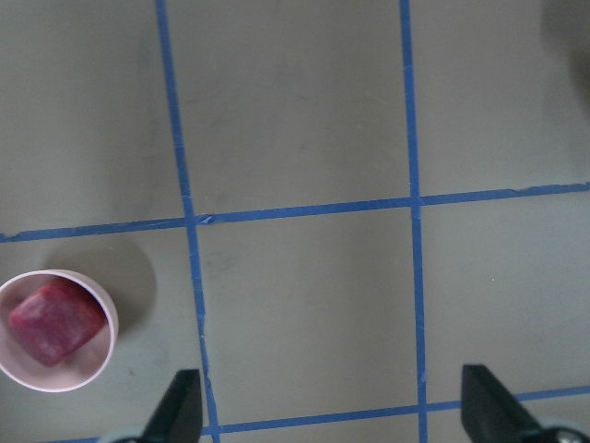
For the fingertips to be even with the bowl at [83, 365], the arm must advance 9.7 inches.
To be in line with the bowl at [83, 365], the fingertips should slide 8.8 inches left.
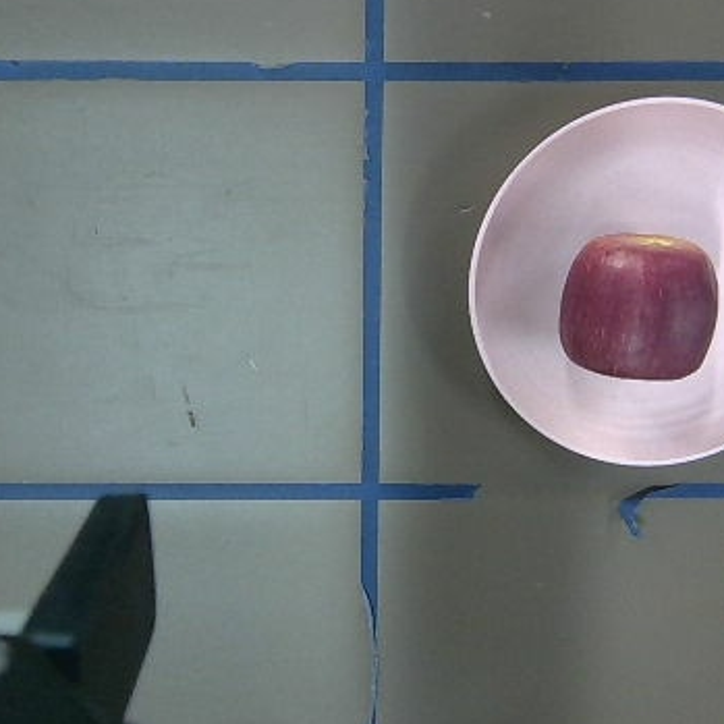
For the fingertips to be even with the apple at [637, 314], the arm must advance 11.7 inches.
To be in line with the apple at [637, 314], the fingertips should slide 4.2 inches right.
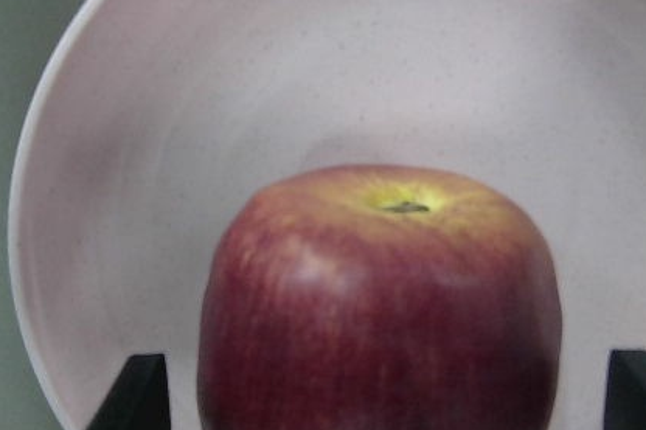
For the fingertips to be even with the plate at [511, 8], the arm must advance 1.0 inches.
To be in line with the apple at [379, 326], the fingertips should slide 0.1 inches left.
